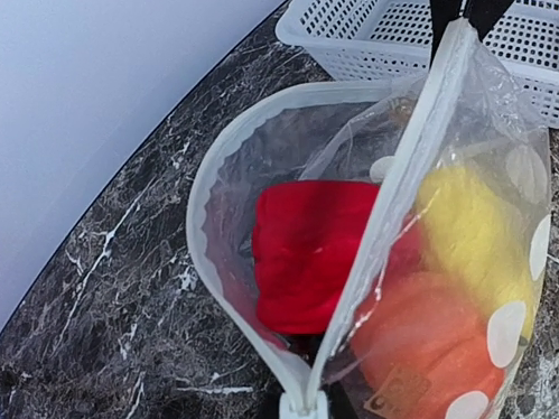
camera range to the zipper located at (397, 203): 4 inches.
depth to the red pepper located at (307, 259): 7 inches.
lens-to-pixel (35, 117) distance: 18 inches.
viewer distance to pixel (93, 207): 21 inches.
